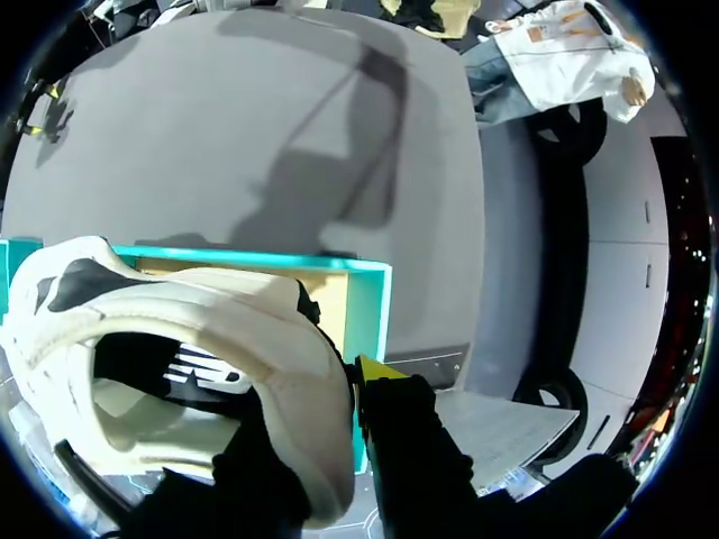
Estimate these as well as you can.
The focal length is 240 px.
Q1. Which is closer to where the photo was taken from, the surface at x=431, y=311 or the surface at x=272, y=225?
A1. the surface at x=272, y=225

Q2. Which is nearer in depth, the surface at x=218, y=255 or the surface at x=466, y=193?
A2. the surface at x=218, y=255

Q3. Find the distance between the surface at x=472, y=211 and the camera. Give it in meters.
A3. 0.427 metres

